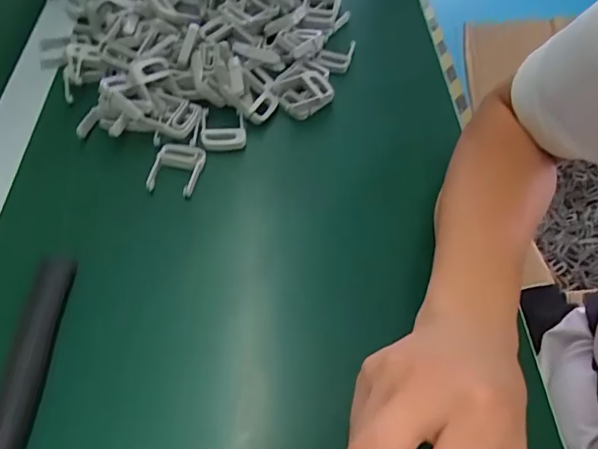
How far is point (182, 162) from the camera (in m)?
0.391
